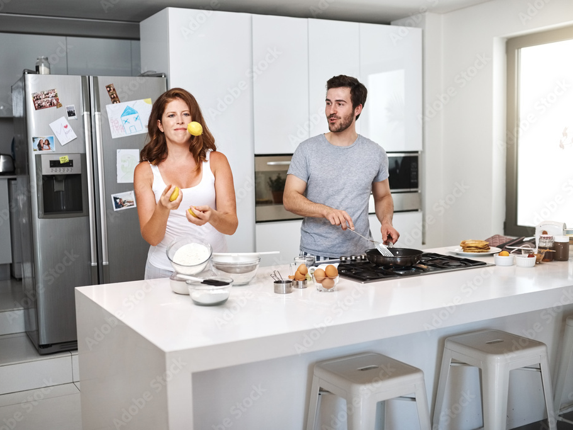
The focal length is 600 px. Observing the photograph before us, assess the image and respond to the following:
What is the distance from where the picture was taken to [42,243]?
12.2 feet

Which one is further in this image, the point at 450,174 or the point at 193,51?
the point at 450,174

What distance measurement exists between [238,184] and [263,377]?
2376mm

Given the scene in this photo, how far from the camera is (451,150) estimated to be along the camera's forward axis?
4.84 meters

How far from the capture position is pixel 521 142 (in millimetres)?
4453

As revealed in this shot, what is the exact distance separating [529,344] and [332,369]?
799mm

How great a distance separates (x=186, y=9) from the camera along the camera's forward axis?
394 cm

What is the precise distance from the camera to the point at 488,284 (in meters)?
2.13

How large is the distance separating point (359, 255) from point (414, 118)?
2405mm

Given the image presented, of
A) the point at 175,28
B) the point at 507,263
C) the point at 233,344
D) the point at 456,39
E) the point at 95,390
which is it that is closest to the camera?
the point at 233,344

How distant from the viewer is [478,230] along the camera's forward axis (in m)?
4.64

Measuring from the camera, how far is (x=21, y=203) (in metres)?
4.03

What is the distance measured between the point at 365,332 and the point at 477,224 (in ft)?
10.6

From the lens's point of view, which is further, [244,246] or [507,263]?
[244,246]

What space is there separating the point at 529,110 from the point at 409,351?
2.75 m

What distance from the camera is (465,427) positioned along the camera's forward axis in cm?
257

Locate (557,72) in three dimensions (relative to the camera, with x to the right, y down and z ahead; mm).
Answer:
(1861, -976, 4161)

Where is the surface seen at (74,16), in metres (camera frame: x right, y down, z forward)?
(-1.60, -1.50, 4.54)

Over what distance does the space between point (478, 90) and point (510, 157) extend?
55 cm

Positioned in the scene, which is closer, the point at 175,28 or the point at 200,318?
the point at 200,318

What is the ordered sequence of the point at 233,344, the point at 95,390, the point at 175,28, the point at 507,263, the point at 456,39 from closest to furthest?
the point at 233,344 → the point at 95,390 → the point at 507,263 → the point at 175,28 → the point at 456,39

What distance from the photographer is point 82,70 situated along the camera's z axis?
516 cm

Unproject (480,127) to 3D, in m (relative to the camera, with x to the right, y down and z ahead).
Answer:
(1.47, -0.66, 4.57)
